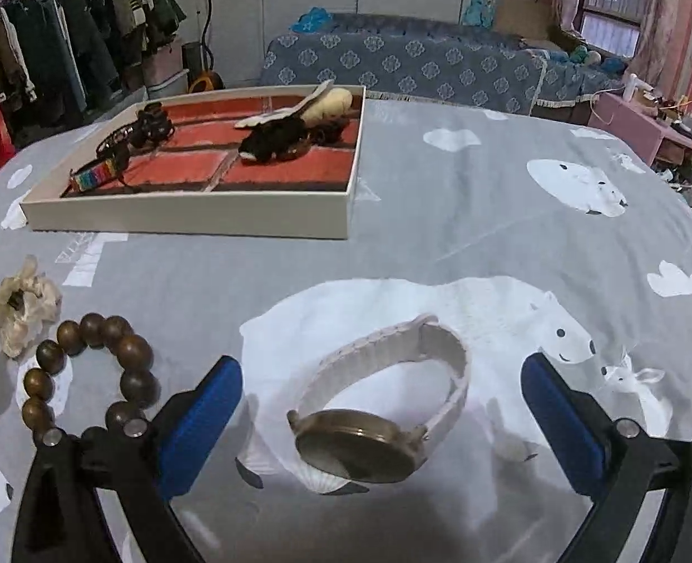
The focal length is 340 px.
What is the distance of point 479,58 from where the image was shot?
3.954 feet

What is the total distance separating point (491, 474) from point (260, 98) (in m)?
0.43

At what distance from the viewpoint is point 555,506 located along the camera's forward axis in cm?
9.9

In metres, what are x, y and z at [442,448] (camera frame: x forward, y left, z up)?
(0.126, -0.038, -0.070)

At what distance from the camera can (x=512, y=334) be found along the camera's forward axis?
159mm

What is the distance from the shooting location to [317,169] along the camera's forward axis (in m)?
0.28

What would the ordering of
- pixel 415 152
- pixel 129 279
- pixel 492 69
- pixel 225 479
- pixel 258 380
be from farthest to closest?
pixel 492 69, pixel 415 152, pixel 129 279, pixel 258 380, pixel 225 479

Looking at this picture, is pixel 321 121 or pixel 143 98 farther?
pixel 143 98

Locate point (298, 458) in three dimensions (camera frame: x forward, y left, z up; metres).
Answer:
(0.126, 0.021, -0.072)

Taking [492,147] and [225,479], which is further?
[492,147]

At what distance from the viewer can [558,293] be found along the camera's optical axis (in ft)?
0.57

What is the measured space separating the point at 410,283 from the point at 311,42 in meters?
1.41

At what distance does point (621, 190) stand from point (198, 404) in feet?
1.25

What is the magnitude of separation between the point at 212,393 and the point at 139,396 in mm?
74

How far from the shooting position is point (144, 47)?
1587 millimetres

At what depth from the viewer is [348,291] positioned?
0.615 ft

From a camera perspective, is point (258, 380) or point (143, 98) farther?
point (143, 98)

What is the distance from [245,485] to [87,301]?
0.16 m

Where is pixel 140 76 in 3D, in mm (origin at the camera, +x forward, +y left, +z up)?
(1957, 1657, 1525)

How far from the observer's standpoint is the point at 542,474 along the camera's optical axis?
0.11 metres

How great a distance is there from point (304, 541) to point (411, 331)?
0.10m

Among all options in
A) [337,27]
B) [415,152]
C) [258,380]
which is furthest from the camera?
[337,27]

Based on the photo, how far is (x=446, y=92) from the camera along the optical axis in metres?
1.33
